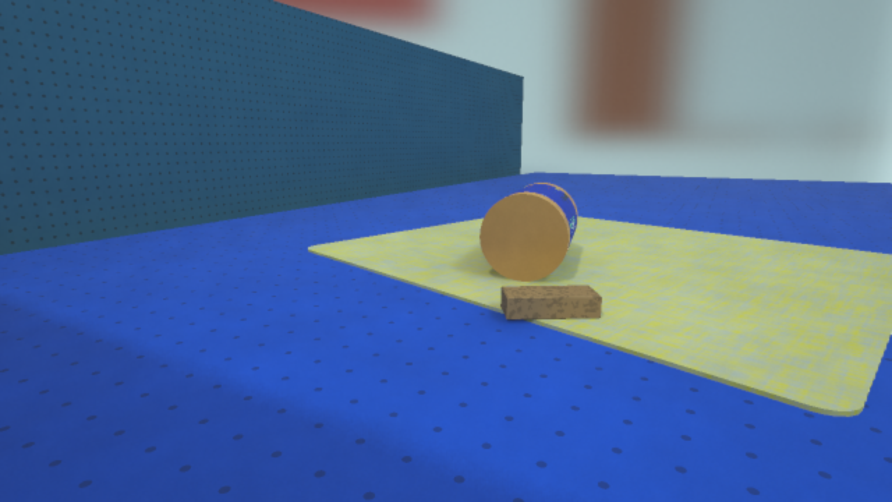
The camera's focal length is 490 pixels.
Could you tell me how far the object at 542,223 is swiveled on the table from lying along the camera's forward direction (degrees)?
18
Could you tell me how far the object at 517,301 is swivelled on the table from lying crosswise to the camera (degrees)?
3
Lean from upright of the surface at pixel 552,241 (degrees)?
0
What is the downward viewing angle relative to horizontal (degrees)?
13
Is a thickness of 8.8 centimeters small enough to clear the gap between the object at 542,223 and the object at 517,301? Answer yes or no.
no
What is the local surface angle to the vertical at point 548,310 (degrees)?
0
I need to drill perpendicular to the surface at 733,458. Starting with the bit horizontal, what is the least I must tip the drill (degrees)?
90
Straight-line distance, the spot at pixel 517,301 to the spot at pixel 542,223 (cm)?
8.8
